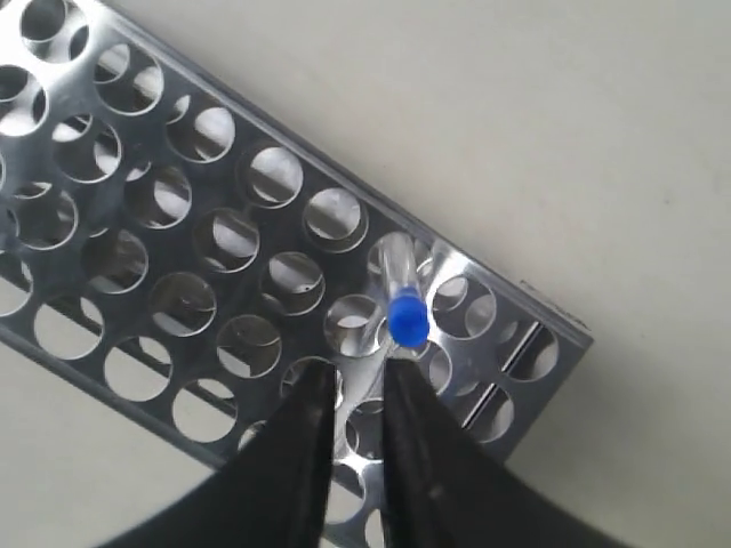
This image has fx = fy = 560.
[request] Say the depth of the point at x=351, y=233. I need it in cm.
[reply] 18.5
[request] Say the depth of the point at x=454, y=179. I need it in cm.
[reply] 27.2
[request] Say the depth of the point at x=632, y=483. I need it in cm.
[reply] 29.3
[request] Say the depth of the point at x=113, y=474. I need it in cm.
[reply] 27.6
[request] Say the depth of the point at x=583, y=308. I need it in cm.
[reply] 28.2
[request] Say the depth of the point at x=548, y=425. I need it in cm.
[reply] 28.7
